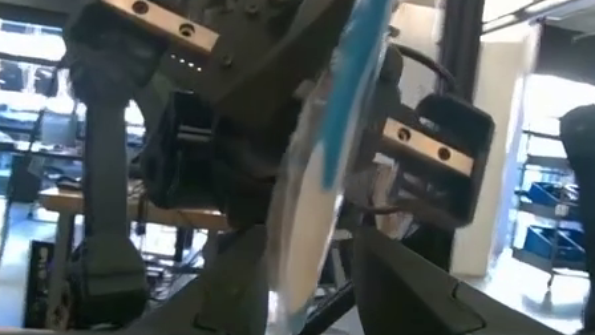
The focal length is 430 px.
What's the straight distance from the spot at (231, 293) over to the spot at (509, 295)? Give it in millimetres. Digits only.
4135
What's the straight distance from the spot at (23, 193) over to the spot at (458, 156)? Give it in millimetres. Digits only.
4018
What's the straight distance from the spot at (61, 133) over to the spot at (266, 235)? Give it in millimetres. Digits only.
4054
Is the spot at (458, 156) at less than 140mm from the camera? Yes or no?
No
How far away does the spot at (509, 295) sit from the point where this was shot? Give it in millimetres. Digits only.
3657
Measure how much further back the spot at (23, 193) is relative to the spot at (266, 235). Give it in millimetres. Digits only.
3353
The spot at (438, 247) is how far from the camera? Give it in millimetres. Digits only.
484
